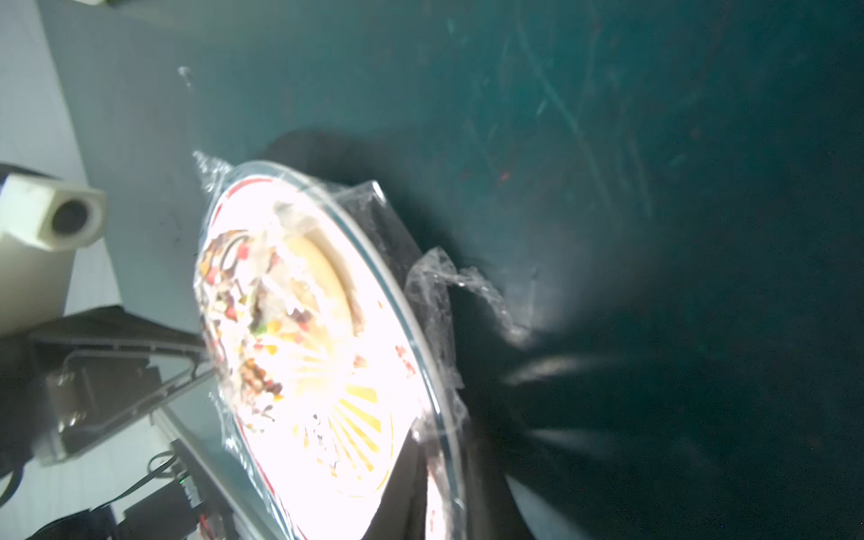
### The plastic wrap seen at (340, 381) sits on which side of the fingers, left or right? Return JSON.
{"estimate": "left"}

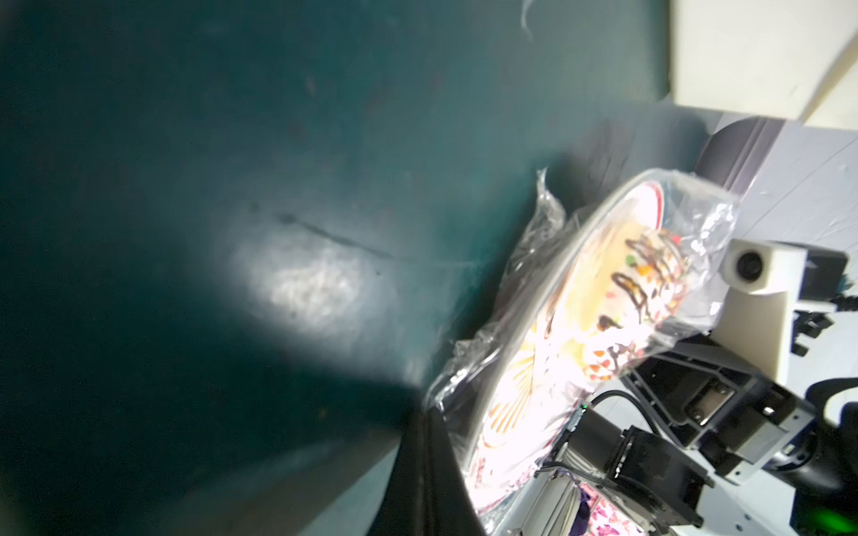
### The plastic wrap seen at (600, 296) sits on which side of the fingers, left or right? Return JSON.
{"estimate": "right"}

